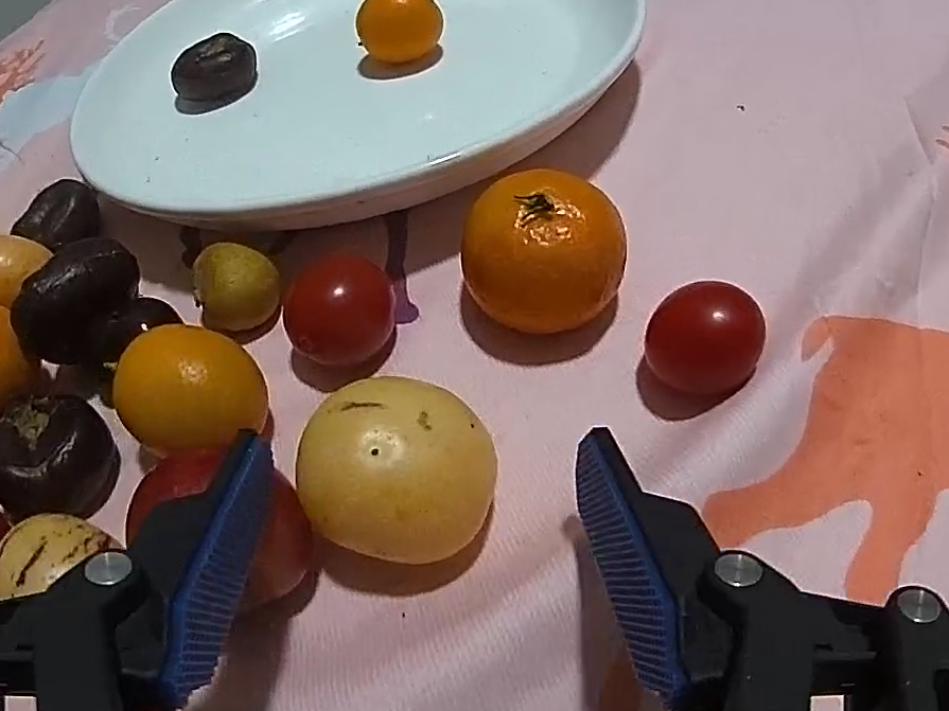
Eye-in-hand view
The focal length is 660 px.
In the horizontal range covered by the pale yellow fruit at (397, 465) and the dark fruit at (49, 456), is the pale yellow fruit at (397, 465) at the left or right end? right
Starting above the dark fruit at (49, 456), does the gripper need to move right in the image to reach the red tomato at (708, 326)? yes
Is the red tomato at (708, 326) lost if only the right half of the frame is kept? no
